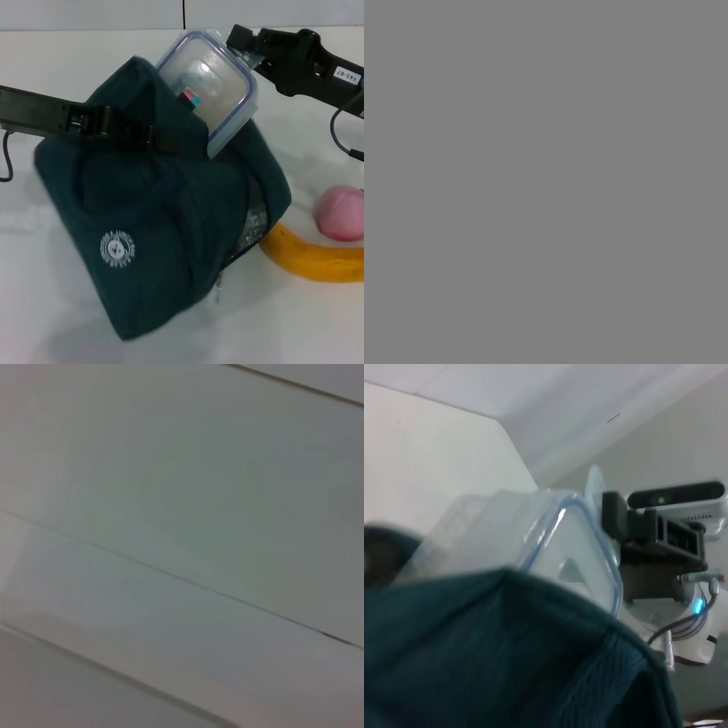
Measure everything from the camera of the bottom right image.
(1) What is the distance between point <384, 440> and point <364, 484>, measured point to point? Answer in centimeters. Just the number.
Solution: 8.4
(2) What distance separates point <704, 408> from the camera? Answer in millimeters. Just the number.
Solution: 1463
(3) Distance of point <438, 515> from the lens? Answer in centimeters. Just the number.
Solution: 53.5
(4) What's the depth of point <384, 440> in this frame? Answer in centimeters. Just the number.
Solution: 51.6
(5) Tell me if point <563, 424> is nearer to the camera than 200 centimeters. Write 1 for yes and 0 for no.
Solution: 1
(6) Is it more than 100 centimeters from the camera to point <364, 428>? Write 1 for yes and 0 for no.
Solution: 0
